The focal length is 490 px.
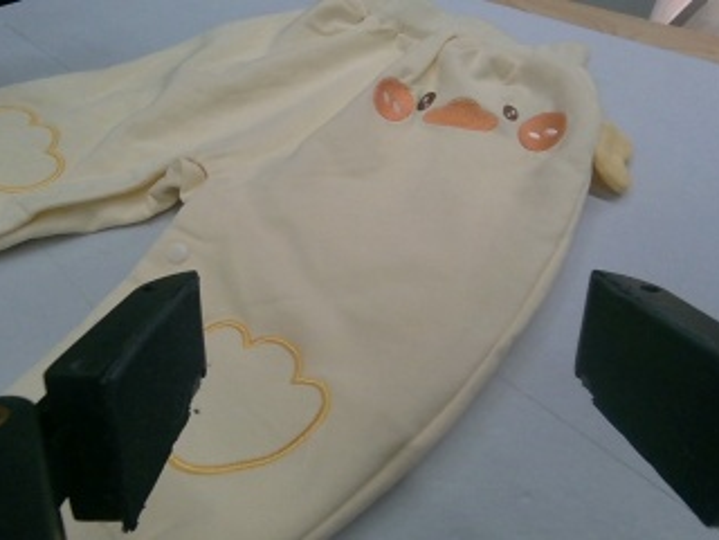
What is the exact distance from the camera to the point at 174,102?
0.944 feet

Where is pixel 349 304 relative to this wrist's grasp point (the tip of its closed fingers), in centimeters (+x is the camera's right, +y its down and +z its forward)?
(-1.0, 0.8, 8.4)

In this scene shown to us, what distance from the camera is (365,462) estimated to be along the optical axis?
0.523 feet

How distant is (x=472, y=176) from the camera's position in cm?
25.1

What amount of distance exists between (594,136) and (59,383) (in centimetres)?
25.7

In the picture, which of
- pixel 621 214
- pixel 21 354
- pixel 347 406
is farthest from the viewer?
pixel 621 214

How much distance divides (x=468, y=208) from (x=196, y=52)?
0.223 meters

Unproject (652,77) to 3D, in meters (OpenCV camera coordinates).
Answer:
(0.194, -0.128, 0.327)

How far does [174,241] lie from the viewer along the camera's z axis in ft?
0.690

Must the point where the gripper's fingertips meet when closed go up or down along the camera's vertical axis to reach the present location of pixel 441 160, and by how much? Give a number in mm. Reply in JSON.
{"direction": "up", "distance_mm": 64}

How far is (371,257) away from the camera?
0.696ft

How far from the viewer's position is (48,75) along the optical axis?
0.363 metres

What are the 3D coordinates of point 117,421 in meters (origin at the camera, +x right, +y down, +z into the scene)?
(-0.033, 0.020, 0.065)

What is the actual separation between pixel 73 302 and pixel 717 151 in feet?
1.118

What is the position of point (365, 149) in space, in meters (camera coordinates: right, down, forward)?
(0.003, -0.064, 0.259)

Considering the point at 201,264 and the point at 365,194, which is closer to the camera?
the point at 201,264

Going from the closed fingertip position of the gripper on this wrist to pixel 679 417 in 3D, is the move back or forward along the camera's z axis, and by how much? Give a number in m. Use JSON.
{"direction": "back", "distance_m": 0.037}

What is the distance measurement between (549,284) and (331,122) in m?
0.143

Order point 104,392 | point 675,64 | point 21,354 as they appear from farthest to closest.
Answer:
point 675,64 → point 21,354 → point 104,392

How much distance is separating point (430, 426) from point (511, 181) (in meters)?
0.136

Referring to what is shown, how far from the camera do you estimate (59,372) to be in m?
0.063

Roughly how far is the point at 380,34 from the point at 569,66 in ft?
0.440

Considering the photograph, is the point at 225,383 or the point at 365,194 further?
the point at 365,194

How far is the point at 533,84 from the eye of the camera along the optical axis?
29.0cm

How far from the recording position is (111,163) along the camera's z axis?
10.51 inches

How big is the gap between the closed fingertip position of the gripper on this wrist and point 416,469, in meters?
0.079

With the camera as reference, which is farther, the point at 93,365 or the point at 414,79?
the point at 414,79
